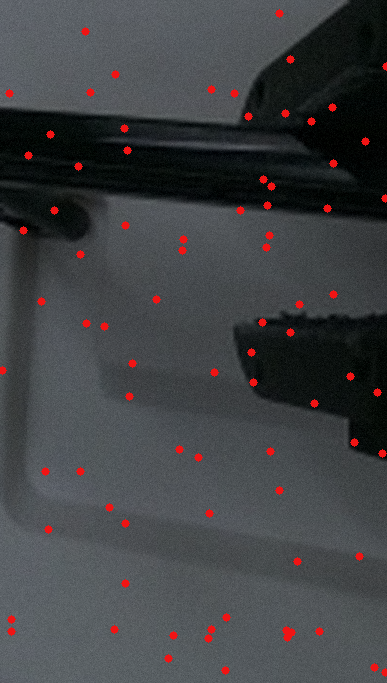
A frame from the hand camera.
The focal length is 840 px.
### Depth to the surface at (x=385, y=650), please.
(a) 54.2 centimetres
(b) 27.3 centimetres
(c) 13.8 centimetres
(c) 13.8 centimetres

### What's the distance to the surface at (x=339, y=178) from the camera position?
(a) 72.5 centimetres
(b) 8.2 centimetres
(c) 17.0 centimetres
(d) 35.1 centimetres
(b) 8.2 centimetres

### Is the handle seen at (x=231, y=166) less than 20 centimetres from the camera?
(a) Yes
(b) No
(a) Yes

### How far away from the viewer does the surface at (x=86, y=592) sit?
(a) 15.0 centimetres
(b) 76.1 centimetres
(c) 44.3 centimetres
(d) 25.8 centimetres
(a) 15.0 centimetres

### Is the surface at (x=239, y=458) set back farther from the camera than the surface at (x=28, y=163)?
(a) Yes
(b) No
(a) Yes

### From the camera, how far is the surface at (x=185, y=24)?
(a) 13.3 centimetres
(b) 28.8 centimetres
(a) 13.3 centimetres

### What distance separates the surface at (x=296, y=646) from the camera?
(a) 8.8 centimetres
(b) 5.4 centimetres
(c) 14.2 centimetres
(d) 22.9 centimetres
(c) 14.2 centimetres

